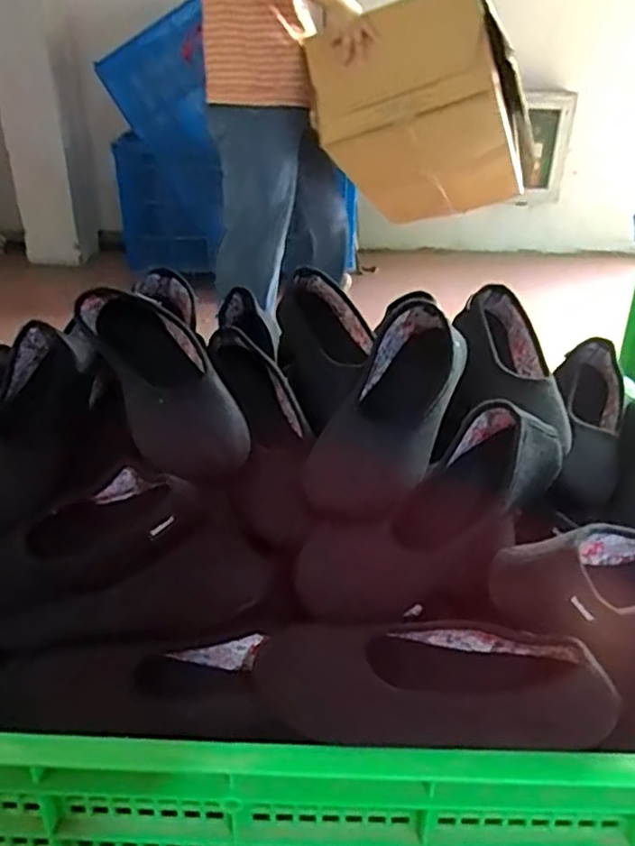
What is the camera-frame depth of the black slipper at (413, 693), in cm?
49.3
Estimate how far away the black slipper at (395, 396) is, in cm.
61.5
